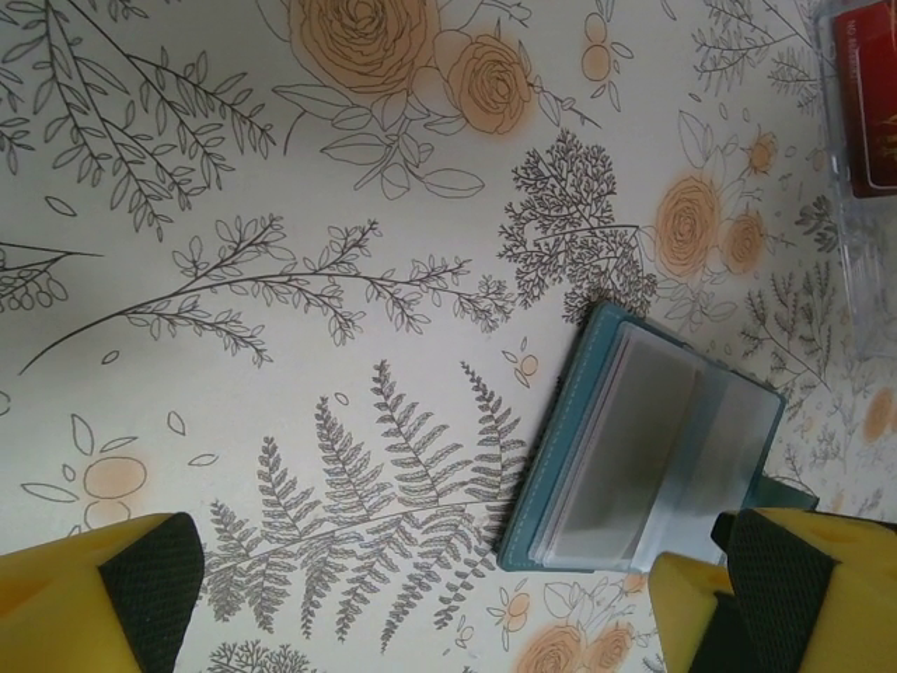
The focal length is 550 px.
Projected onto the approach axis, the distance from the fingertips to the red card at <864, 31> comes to 7.6 inches.
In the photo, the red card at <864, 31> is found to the right of the gripper.
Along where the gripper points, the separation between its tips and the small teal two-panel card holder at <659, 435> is 4.5 inches.
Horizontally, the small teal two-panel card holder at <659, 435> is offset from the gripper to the right.
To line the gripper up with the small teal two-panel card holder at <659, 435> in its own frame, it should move 3.2 inches to the right and 2.4 inches down.
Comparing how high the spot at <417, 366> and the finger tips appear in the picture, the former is higher.
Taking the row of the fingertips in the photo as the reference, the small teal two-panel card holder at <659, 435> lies above it.
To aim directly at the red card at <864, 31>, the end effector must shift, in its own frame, up.
